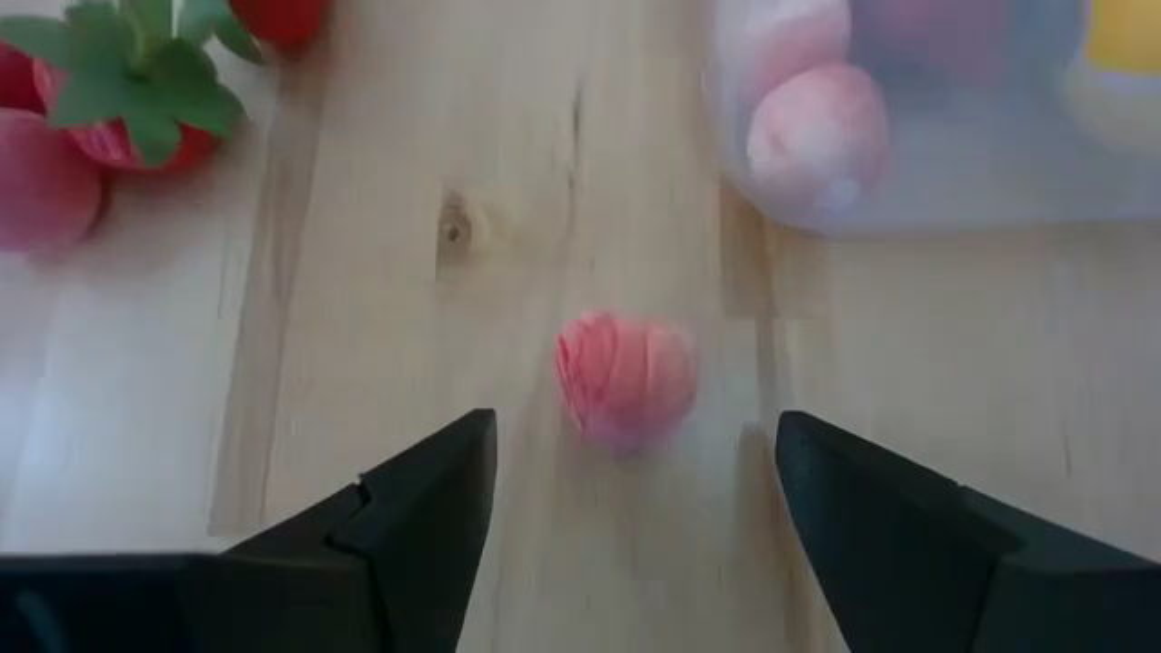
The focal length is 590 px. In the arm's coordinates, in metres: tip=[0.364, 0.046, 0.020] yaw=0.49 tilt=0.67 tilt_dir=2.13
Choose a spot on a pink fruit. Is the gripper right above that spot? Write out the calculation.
Pink fruit: at (817, 146)
Going straight down, the gripper lands at: (639, 434)
Offset right in the picture ≈ 0.034 m
Offset up in the picture ≈ 0.052 m
Picture right, in the arm's axes = (cos(yaw), sin(yaw)) = (cos(0.49), sin(0.49)) = (0.882, 0.471)
Picture up, in the arm's axes = (-sin(yaw), cos(yaw)) = (-0.471, 0.882)
Move = offset right × picture right + offset up × picture up = 0.034 × (0.882, 0.471) + 0.052 × (-0.471, 0.882) = (0.005, 0.062) m
New position = tip + move = (0.364, 0.046) + (0.005, 0.062) = (0.369, 0.108) m
Distance to move = √(0.005² + 0.062²) = 0.062 m
Lined up (within 0.02 m)? 0.062 ≥ 0.02, so no
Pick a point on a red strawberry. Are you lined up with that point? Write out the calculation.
Red strawberry: at (102, 136)
Going straight down, the gripper lands at: (639, 434)
Offset right in the picture ≈ -0.109 m
Offset up in the picture ≈ 0.059 m
Picture right, in the arm's axes = (cos(yaw), sin(yaw)) = (cos(0.49), sin(0.49)) = (0.882, 0.471)
Picture up, in the arm's axes = (-sin(yaw), cos(yaw)) = (-0.471, 0.882)
Move = offset right × picture right + offset up × picture up = -0.109 × (0.882, 0.471) + 0.059 × (-0.471, 0.882) = (-0.124, 0.001) m
New position = tip + move = (0.364, 0.046) + (-0.124, 0.001) = (0.240, 0.047) m
Distance to move = √((-0.124)² + 0.001²) = 0.124 m
Lined up (within 0.02 m)? 0.124 ≥ 0.02, so no
